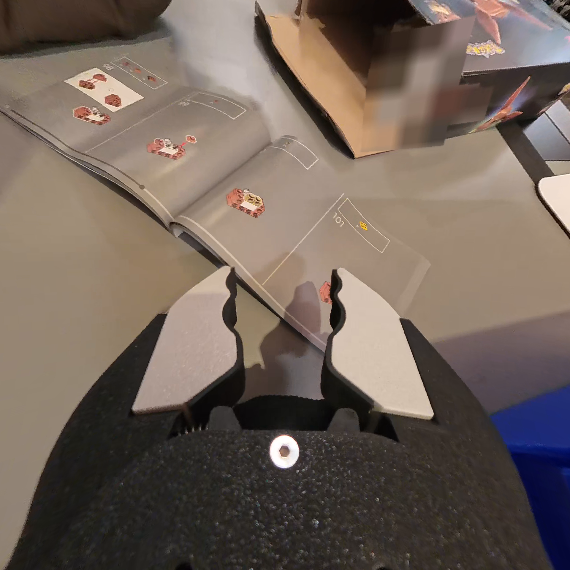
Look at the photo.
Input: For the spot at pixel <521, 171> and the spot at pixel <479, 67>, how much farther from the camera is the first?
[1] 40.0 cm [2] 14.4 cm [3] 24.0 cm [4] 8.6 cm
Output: 4
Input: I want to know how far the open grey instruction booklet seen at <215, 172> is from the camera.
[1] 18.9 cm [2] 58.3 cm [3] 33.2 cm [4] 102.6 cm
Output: 1
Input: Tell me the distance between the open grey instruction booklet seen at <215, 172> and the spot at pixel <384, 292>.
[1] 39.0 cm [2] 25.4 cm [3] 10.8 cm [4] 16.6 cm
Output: 4
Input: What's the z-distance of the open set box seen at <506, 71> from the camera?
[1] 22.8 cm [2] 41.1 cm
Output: 1
